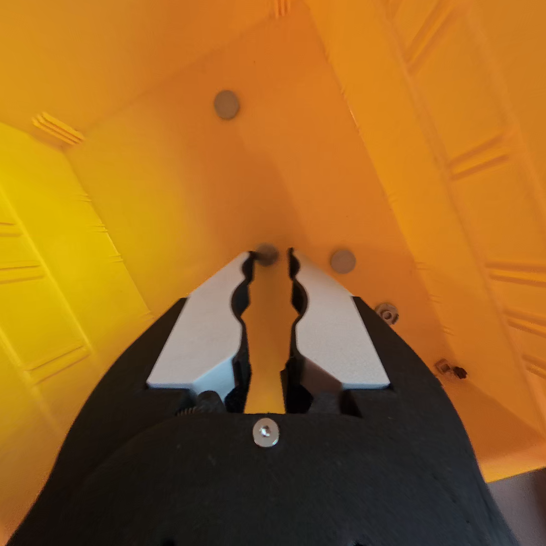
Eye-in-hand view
Between the surface at [252, 34] and the yellow bin at [124, 206], what's the distance? Give it in centimetres. 13.6
please estimate depth for the yellow bin at [124, 206]
Give it in centimetres. 16.0
What's the range from the camera to the surface at [252, 34]? Give it in centimetres. 13.9
What is the distance between the camera and the surface at [451, 297]? Give it in centimetres. 13.2
Please tell me whether the surface at [75, 312] or the surface at [465, 76] is farther from the camera. surface at [75, 312]
how far away is the surface at [285, 243] from the camera in this shot
Give it in centimetres. 15.5
How far from the camera would you say the surface at [181, 384] is? Give it in centimetres. 6.4
I want to know how far the surface at [178, 286] is from the camera. Give it in centimetres. 16.5
